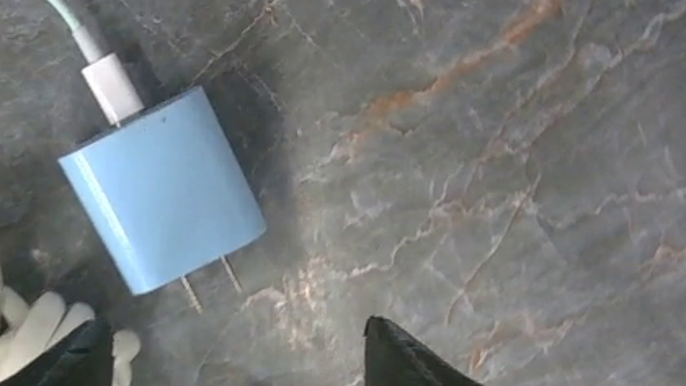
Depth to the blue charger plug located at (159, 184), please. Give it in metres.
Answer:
0.181 m
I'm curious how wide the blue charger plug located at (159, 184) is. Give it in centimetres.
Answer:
4.0 cm
